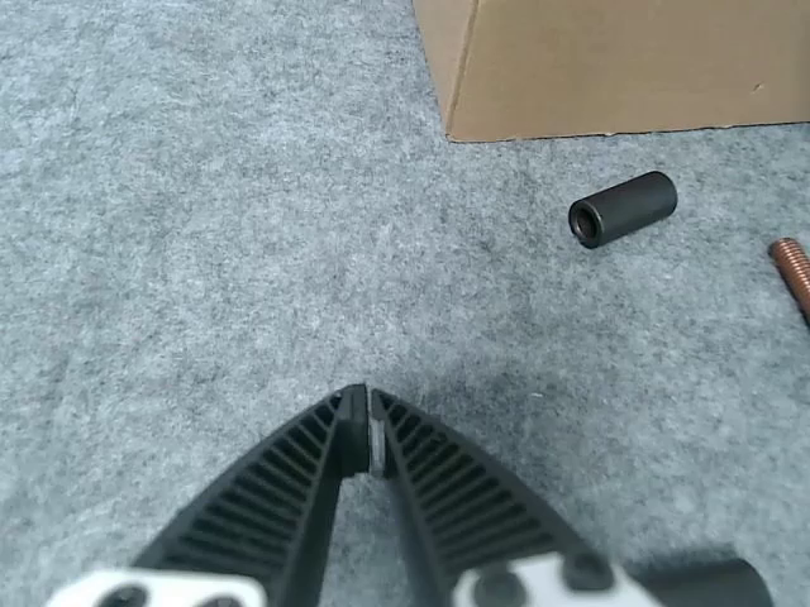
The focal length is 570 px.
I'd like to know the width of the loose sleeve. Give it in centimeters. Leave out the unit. 1.7
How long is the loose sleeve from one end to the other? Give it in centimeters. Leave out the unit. 3.8
